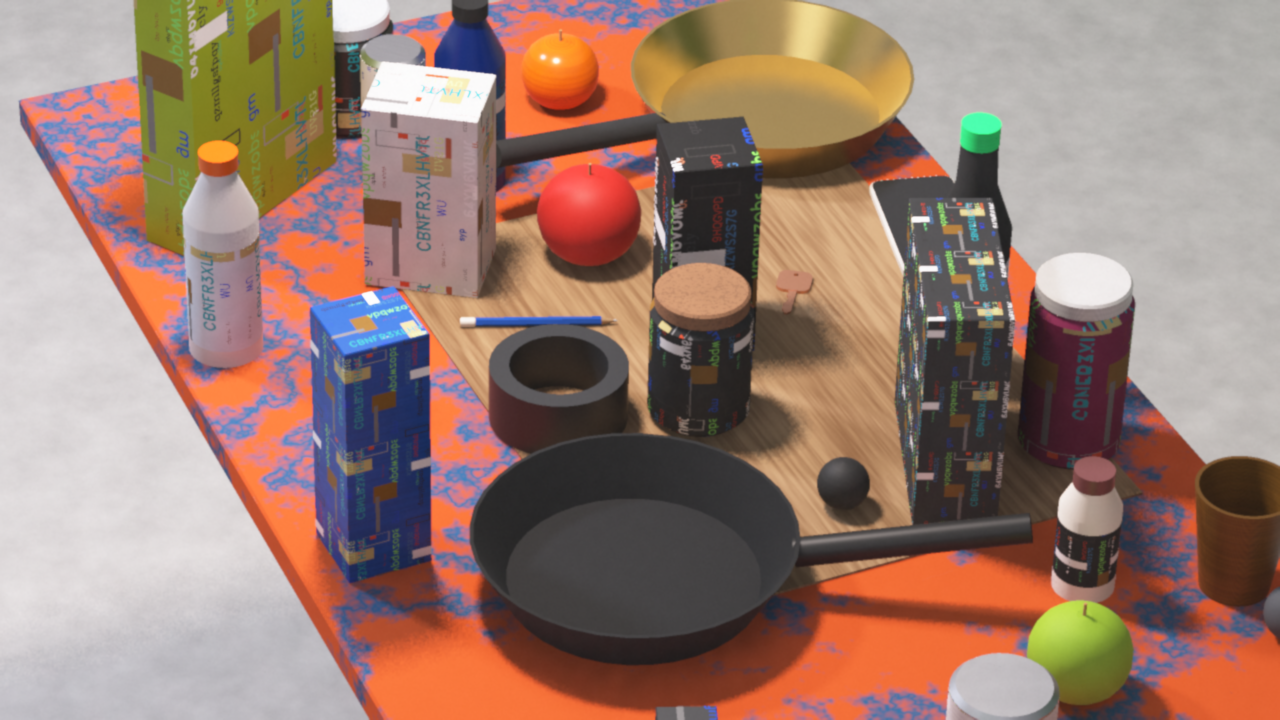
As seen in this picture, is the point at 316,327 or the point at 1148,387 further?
the point at 1148,387

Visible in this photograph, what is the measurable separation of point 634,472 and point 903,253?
1.257 ft

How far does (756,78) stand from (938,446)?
25.01 inches

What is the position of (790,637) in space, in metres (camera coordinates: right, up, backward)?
(0.108, -0.199, -3.062)

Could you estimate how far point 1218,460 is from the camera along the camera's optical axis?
309.5cm

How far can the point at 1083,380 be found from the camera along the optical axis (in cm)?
317.2

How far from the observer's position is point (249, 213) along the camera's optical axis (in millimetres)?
3250

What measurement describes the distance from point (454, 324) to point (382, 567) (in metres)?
0.318

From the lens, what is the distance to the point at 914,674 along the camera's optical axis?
303.1cm

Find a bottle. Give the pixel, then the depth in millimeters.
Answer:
(1088, 533), 3062 millimeters

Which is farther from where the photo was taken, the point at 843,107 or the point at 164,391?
the point at 164,391

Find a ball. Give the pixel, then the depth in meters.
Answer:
(843,483), 3.155 meters

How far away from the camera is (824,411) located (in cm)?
328.1

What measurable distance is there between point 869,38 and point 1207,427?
4.057ft

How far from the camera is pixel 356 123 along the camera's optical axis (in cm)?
357.2

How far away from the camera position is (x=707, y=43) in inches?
144.89

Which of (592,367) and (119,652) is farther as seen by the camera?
(119,652)

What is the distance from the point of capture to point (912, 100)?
5302 millimetres

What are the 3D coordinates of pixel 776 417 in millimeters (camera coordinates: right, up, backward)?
(105, -44, -3273)
